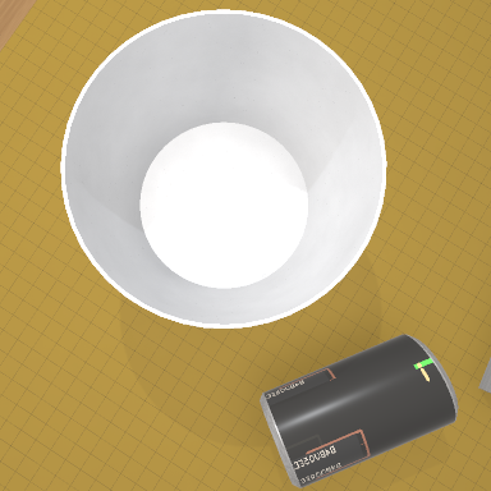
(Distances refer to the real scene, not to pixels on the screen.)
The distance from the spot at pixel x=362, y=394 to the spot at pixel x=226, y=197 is 17.6 centimetres.
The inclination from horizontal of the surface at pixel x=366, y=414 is 9 degrees.
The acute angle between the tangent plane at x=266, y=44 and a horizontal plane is 86 degrees.
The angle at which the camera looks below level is 84 degrees.
